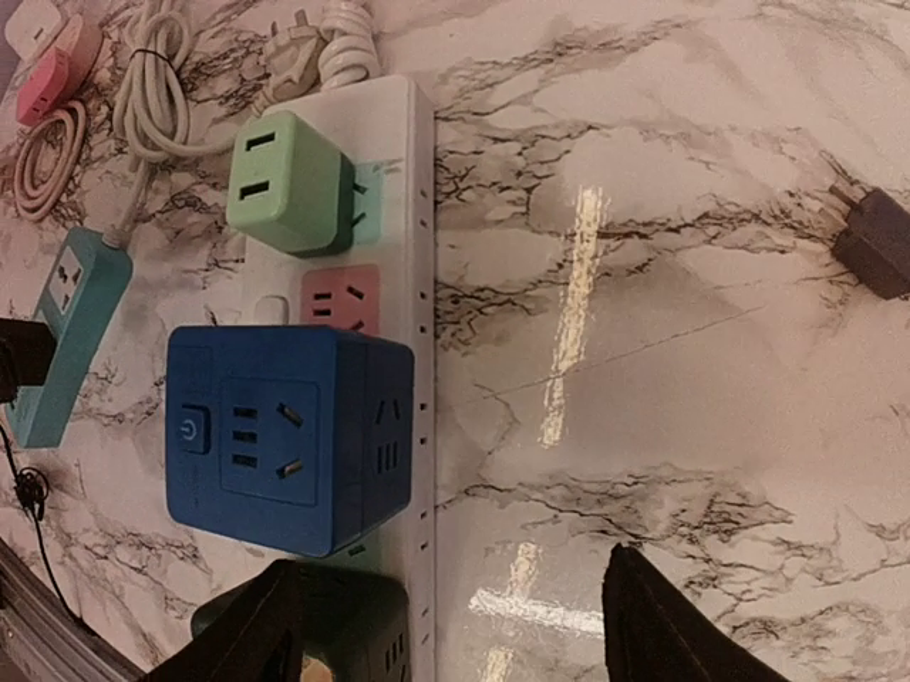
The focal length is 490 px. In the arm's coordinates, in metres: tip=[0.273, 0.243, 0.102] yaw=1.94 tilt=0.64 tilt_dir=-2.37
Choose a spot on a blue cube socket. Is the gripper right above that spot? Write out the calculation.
Blue cube socket: at (289, 419)
Spot straight below the gripper: (516, 498)
Gap right in the image: about -0.041 m
Gap up in the image: about 0.034 m
Image right, in the arm's axes = (cos(yaw), sin(yaw)) = (cos(1.94), sin(1.94)) = (-0.361, 0.933)
Image up, in the arm's axes = (-sin(yaw), cos(yaw)) = (-0.933, -0.361)
Move = gap right * image right + gap up * image up = -0.041 * (-0.361, 0.933) + 0.034 * (-0.933, -0.361) = (-0.017, -0.051) m
Target = tip + move = (0.273, 0.243) + (-0.017, -0.051) = (0.256, 0.192) m
Length of the move = sqrt((-0.017)^2 + (-0.051)^2) = 0.054 m
Lined up (within 0.02 m)? 0.054 >= 0.02, so no
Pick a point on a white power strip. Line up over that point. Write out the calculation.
White power strip: at (377, 120)
Spot straight below the gripper: (516, 498)
Gap right in the image: about -0.045 m
Gap up in the image: about 0.152 m
Image right, in the arm's axes = (cos(yaw), sin(yaw)) = (cos(1.94), sin(1.94)) = (-0.361, 0.933)
Image up, in the arm's axes = (-sin(yaw), cos(yaw)) = (-0.933, -0.361)
Move = gap right * image right + gap up * image up = -0.045 * (-0.361, 0.933) + 0.152 * (-0.933, -0.361) = (-0.126, -0.097) m
Target = tip + move = (0.273, 0.243) + (-0.126, -0.097) = (0.147, 0.146) m
Length of the move = sqrt((-0.126)^2 + (-0.097)^2) = 0.159 m
Lined up before moving (within 0.02 m)? 0.159 >= 0.02, so no
